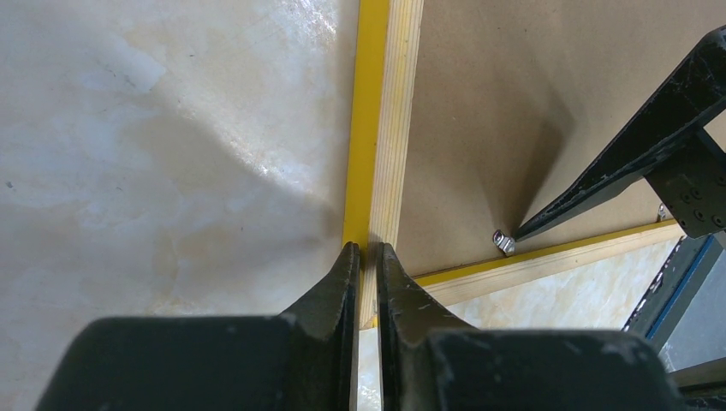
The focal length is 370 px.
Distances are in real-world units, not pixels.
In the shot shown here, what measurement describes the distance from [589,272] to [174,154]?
312 millimetres

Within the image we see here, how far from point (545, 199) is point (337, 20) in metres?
0.165

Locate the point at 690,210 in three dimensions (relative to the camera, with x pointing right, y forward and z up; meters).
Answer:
(0.160, 0.182, -0.002)

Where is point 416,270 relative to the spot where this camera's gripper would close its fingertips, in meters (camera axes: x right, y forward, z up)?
(0.024, 0.037, -0.013)

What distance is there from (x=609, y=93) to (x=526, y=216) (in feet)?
0.321

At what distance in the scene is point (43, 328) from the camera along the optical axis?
0.367ft

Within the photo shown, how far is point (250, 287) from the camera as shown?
0.474 ft

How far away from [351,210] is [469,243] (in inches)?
3.17

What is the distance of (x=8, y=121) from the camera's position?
9.6 centimetres

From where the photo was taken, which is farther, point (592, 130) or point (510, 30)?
point (592, 130)

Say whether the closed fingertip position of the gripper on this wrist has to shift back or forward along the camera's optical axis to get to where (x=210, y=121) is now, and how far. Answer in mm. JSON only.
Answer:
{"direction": "back", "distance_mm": 28}

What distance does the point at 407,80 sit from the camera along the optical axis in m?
0.146

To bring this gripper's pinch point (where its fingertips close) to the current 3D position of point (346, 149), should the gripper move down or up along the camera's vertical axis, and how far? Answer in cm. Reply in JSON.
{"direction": "up", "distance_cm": 4.2}

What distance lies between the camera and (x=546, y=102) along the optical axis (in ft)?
0.668

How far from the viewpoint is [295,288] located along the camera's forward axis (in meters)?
0.156

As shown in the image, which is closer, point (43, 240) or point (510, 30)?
point (43, 240)

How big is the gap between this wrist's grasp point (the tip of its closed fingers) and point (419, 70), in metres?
0.079

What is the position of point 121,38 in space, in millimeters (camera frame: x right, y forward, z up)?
(-70, 103, 47)

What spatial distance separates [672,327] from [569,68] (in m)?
0.410

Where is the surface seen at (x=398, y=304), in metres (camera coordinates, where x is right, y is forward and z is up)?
(0.007, 0.085, -0.023)

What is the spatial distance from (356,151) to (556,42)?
13.2 centimetres

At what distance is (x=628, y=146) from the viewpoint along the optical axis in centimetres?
16.1

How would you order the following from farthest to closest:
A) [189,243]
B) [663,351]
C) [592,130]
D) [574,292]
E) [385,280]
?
[663,351], [574,292], [592,130], [189,243], [385,280]

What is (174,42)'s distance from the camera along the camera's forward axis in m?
0.110

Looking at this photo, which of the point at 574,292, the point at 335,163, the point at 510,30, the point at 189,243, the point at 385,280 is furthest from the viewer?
the point at 574,292

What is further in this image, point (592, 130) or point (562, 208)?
point (592, 130)

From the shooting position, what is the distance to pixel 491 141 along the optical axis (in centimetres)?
18.9
